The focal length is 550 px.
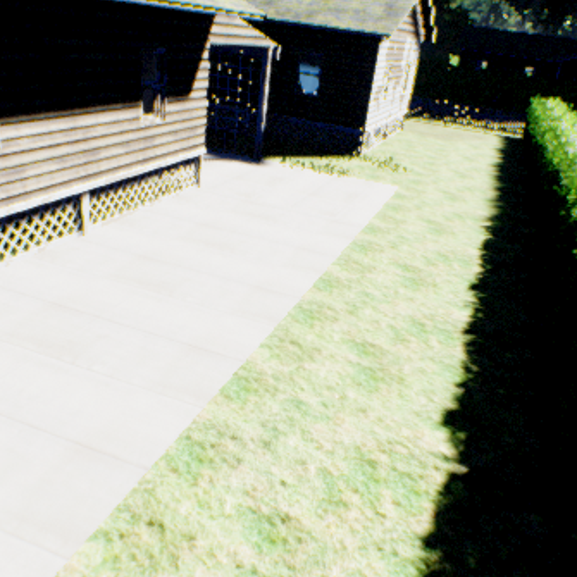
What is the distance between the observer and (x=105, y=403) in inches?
266

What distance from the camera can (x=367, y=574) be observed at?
4944 mm

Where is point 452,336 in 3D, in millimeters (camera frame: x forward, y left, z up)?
(9519, -2841, -864)

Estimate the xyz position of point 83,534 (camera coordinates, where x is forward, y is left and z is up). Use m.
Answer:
(4.98, 1.91, -2.30)

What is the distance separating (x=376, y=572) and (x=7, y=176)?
27.7 ft

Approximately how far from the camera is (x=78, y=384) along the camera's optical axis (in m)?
7.04

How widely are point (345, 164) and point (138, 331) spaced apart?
1477 cm

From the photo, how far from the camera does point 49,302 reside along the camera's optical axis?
29.3 ft

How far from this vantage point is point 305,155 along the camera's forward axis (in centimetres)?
2200

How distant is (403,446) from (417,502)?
901mm

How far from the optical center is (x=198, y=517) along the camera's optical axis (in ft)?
17.5

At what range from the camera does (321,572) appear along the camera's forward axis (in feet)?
16.1

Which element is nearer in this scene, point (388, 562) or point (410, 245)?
point (388, 562)

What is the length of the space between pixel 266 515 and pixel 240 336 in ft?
11.8

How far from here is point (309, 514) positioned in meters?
5.53

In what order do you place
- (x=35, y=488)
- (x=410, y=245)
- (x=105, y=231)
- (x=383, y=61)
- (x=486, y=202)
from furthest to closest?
(x=383, y=61) → (x=486, y=202) → (x=410, y=245) → (x=105, y=231) → (x=35, y=488)

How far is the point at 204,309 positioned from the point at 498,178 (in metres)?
17.3

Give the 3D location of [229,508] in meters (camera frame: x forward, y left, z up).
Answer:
(5.47, 0.60, -2.26)

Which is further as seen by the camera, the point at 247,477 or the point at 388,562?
the point at 247,477

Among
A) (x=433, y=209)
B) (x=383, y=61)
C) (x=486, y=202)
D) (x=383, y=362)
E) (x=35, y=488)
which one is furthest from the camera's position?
(x=383, y=61)

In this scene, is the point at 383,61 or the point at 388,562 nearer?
the point at 388,562

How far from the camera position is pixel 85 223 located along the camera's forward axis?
1161 cm

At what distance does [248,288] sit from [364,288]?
234 cm
